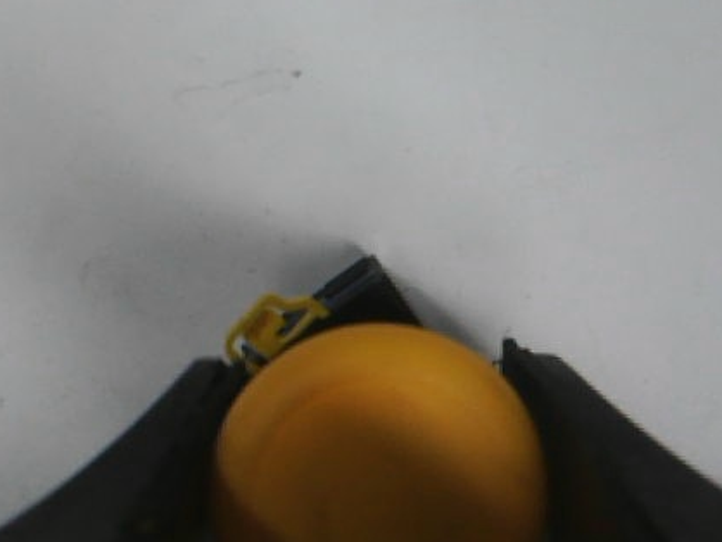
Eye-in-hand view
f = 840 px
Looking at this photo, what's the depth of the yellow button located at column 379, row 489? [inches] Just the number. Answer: 4
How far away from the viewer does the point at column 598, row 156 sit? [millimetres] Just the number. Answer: 176
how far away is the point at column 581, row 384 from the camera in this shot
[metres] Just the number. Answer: 0.11
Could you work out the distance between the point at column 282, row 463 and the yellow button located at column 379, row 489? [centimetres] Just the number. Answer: 1
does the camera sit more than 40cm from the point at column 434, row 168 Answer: No.
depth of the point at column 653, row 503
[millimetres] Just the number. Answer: 81
